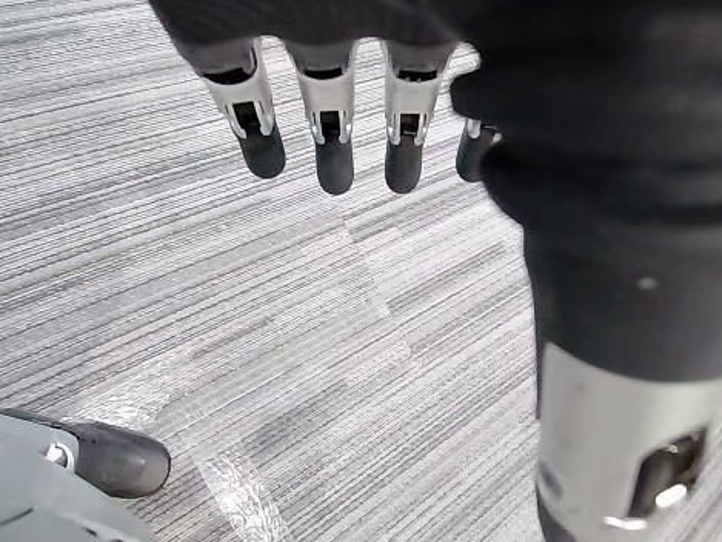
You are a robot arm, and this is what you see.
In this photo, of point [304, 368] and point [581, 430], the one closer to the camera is point [581, 430].
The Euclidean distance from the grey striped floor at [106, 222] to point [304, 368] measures 285 mm.
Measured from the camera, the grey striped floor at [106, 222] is 554 mm away.
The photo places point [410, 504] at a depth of 600 mm.
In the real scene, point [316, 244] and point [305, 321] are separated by 106 mm, point to point.
